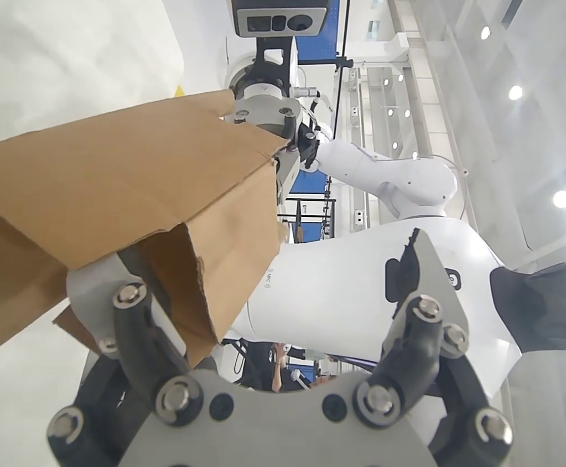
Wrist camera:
Q1. Taking depth into account, what's the distance between the spot at (322, 39) and the spot at (481, 27), in feet? Roughly is fine. Digits only.
A1. 12

Q2. Tell me how far into the scene the spot at (322, 39) sits, measured from the camera. I need it in feet. Roughly is fine. Digits only.
A2. 9

Q3. how far away is the spot at (421, 77) from the camera in this shot
I need it in feet. Roughly is fine. Digits only.
A3. 17

Q4. Which is closer: the spot at (550, 400), the spot at (481, 27)?
A4. spot at (550, 400)

Q5. Relative to the camera, is the spot at (104, 336) farther off than the spot at (528, 2)? Reply YES or NO.
A5. NO.

Q6. I need the actual distance from the spot at (546, 113) to the spot at (550, 400), not the on-screen one. I need it in feet. Roughly is fine. Digits only.
A6. 12

Q7. Give me the range from the camera to the spot at (546, 113). I need it in feet. Roughly is fine. Digits only.
A7. 11

Q8. What's the length of the vector from the spot at (104, 336) to the spot at (421, 77), in feet? Roughly is fine. Digits only.
A8. 22

